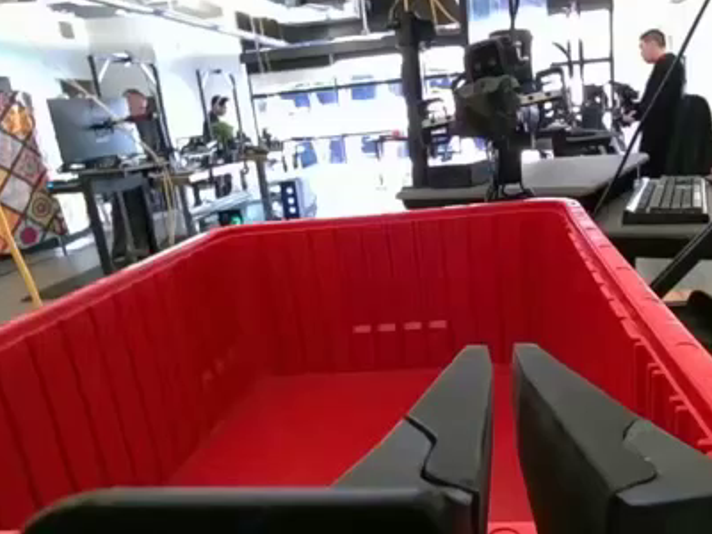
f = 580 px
From where this photo was taken, how far away is the point at [355, 299]?
28.8 inches
Estimate the distance from the camera to the point at [444, 153].
54.5 inches
Distance of the point at [387, 458] from the lens?
2.5 inches
Need the closer of the point at [647, 310] and the point at [184, 415] to the camera.
the point at [647, 310]
Who's closer to the camera, the point at [456, 218] or the point at [582, 522]?
the point at [582, 522]
How far from the point at [387, 458] is the point at [355, 299]?
26.2 inches
Say how far the point at [184, 415] is from the point at [456, 218].
14.2 inches
